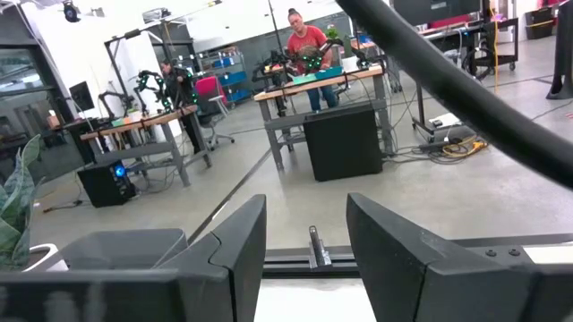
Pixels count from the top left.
> Please determine how far apart the surface at x=94, y=49 and the surface at x=221, y=185 are.
Close to 13ft.
> Which is the more distant of the surface at x=94, y=49 and the surface at x=221, y=185?
It's the surface at x=94, y=49.
> Estimate the camera's range to the surface at x=162, y=108.
Depth: 12ft.
